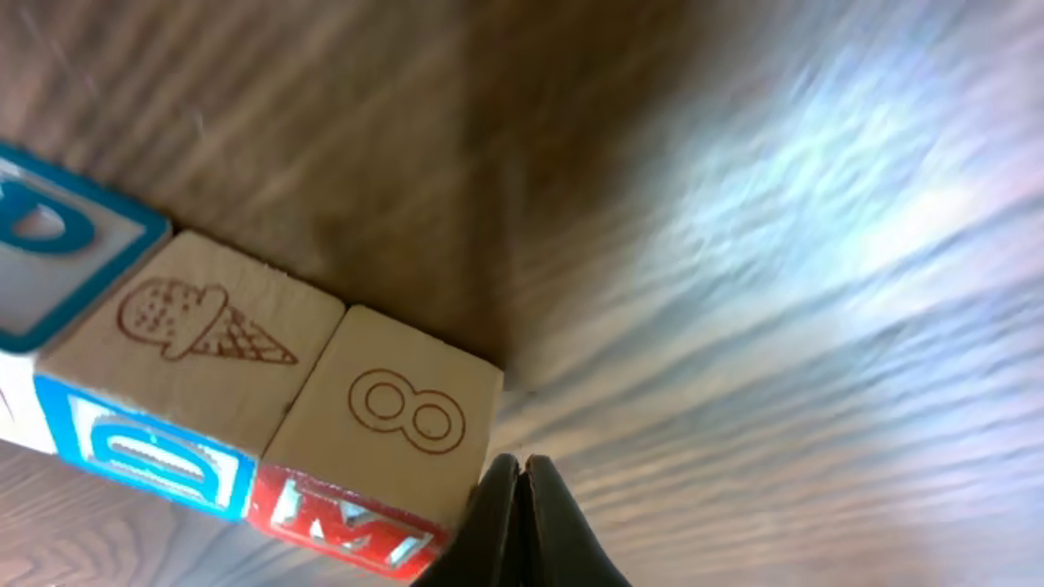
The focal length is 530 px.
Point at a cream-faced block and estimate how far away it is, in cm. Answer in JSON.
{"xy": [172, 380], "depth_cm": 7.5}
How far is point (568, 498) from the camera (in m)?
0.075
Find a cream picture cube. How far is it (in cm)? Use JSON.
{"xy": [82, 235], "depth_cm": 8.0}
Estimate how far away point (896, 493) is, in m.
0.105
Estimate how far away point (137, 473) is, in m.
0.085
